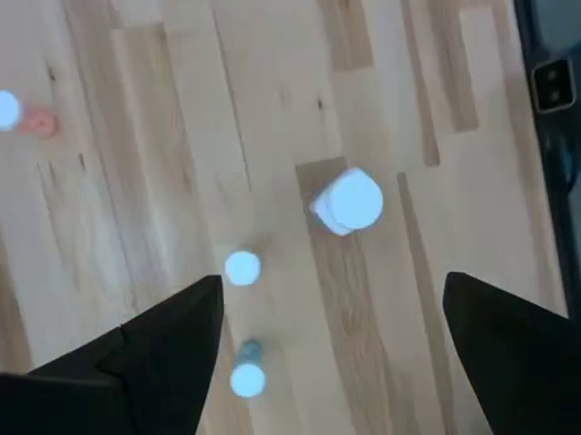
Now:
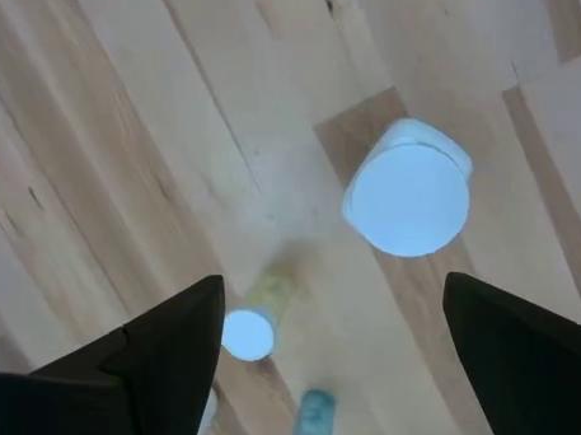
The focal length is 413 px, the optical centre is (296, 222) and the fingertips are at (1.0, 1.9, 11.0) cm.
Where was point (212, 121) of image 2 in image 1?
[233, 145]
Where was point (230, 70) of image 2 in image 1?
[254, 120]
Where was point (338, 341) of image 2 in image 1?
[276, 305]
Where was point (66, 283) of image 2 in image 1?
[81, 233]
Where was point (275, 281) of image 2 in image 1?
[245, 255]
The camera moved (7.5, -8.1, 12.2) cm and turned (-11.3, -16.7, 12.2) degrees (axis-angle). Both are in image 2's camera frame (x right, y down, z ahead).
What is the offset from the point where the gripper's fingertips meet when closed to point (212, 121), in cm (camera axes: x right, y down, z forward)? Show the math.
Match in image 1: (233, 145)
Lens distortion: small
Without the rotation = (233, 145) rotated by (11.3, 16.7, -12.2) degrees = (329, 60)
Shift in x = 329 - 212 = 117 px
Pixels from centre = 329 - 296 = 33 px
Depth = (focal length × move right - pixels from centre × move ahead) / shift = (413 × 7.5 - 33 × 12.2) / 117 = (3097.5 - 402.6) / 117 = 2694.9 / 117 = 23.0 cm
Right of the camera = (x - centre x) × depth / focal length = (212 - 296) × 23.0 / 413 = -4.7 cm
Down from the camera = (y - centre y) × depth / focal length = (121 - 222) × 23.0 / 413 = -5.6 cm
From the fingertips = (right, down, depth) - fingertips = (-4.7, -5.6, 23.0) - (1.0, 1.9, 11.0) = (-5.7, -7.5, 12.0) cm
Between the fingers? no
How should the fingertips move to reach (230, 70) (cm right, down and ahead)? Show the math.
Match in image 1: (254, 120)
Lens distortion: small
Without the rotation = (254, 120) rotated by (11.3, 16.7, -12.2) degrees = (345, 26)
Shift in x = 345 - 230 = 115 px
Pixels from centre = 345 - 296 = 49 px
Depth = (focal length × move right - pixels from centre × move ahead) / shift = (413 × 7.5 - 49 × 12.2) / 115 = (3097.5 - 597.8) / 115 = 2499.7 / 115 = 21.7 cm
Right of the camera = (x - centre x) × depth / focal length = (230 - 296) × 21.7 / 413 = -3.5 cm
Down from the camera = (y - centre y) × depth / focal length = (70 - 222) × 21.7 / 413 = -8.0 cm
From the fingertips = (right, down, depth) - fingertips = (-3.5, -8.0, 21.7) - (1.0, 1.9, 11.0) = (-4.5, -9.9, 10.7) cm
Between the fingers? no
